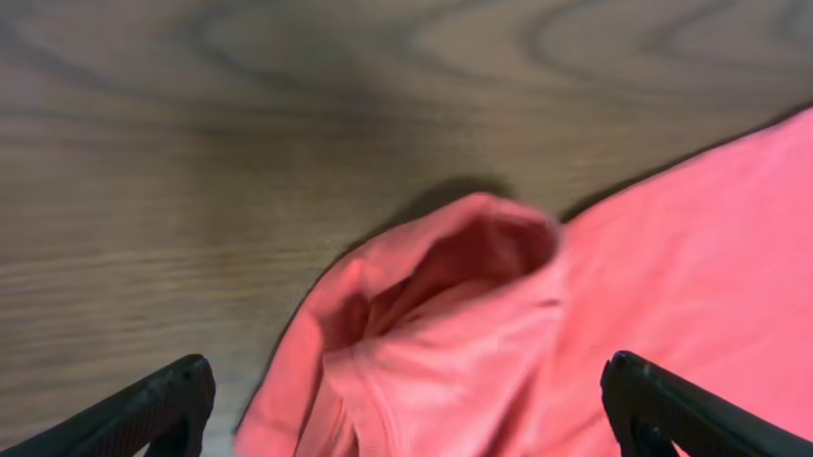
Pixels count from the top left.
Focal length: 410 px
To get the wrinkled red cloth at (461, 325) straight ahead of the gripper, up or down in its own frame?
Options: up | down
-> down
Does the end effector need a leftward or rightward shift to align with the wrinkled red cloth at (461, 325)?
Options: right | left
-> right
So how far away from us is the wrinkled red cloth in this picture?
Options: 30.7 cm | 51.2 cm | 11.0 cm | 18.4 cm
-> 18.4 cm
